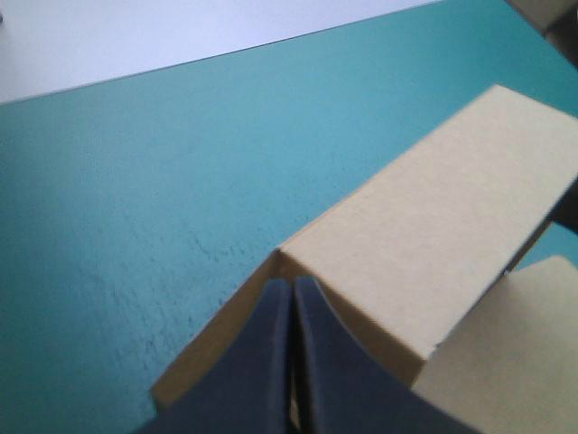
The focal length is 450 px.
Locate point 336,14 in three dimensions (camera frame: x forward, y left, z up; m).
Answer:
(0.757, -0.086, 0.304)

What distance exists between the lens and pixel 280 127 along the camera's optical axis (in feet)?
1.878

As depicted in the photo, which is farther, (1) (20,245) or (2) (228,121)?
(2) (228,121)

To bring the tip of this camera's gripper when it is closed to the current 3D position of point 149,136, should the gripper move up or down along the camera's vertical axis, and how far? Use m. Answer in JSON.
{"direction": "up", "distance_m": 0.099}

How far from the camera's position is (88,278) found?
421 mm

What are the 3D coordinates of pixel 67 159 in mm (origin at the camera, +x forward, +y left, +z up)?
(485, 235, 38)

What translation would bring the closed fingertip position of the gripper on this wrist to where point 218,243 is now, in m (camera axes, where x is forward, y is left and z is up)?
(0.348, 0.072, -0.020)

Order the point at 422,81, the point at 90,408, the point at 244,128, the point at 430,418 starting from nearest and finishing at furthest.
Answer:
the point at 430,418 → the point at 90,408 → the point at 244,128 → the point at 422,81

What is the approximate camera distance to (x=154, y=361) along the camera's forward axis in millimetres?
394

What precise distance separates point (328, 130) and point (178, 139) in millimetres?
193

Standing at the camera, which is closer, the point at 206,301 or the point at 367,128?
the point at 206,301

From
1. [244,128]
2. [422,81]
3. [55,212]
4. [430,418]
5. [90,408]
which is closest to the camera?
[430,418]

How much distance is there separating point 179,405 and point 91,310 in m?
0.382

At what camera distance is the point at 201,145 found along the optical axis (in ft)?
1.747

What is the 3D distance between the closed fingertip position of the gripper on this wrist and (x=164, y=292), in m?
0.336

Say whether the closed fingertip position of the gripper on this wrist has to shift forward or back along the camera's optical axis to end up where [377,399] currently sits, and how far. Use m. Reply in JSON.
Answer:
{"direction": "back", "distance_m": 0.054}

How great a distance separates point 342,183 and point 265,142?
10.9 centimetres

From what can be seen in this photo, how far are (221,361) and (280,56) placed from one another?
24.00 inches

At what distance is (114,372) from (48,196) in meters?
0.192

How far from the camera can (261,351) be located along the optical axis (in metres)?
0.082

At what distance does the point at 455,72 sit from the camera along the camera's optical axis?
2.319ft

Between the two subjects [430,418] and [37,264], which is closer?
[430,418]

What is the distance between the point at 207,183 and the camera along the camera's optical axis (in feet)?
1.658

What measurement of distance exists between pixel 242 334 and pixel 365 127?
0.541 m

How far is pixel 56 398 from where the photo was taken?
363mm

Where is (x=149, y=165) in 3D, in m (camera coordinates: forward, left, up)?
(0.502, 0.153, 0.032)

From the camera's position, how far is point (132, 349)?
0.395 m
